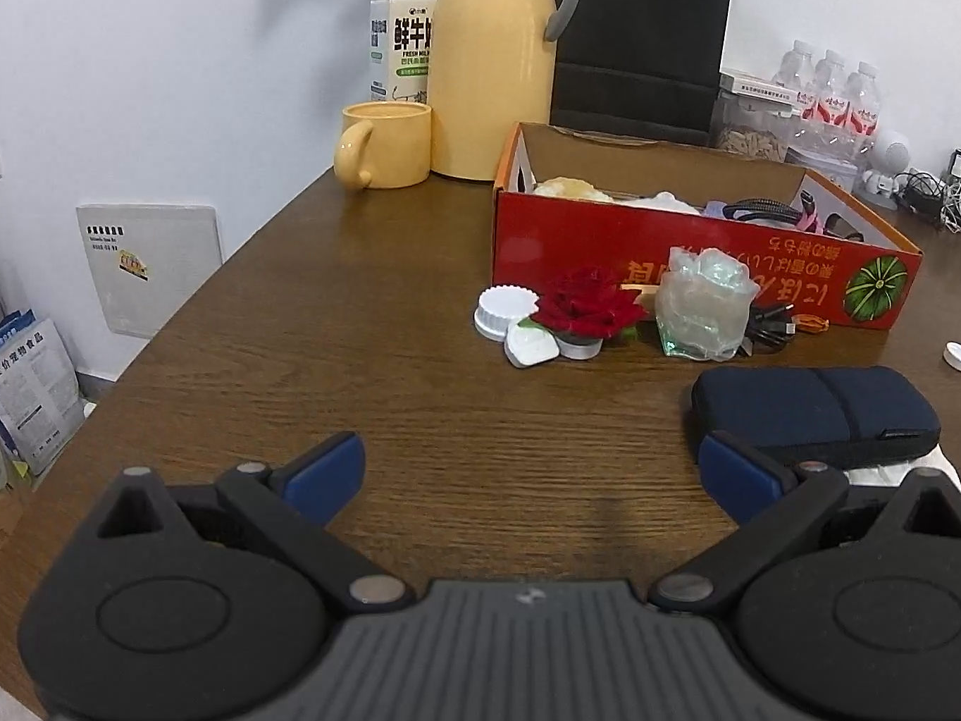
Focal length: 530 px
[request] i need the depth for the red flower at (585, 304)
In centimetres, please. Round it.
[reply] 28 centimetres
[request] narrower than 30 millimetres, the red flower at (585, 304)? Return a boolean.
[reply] false
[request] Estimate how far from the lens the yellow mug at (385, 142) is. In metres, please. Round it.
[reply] 0.49 metres
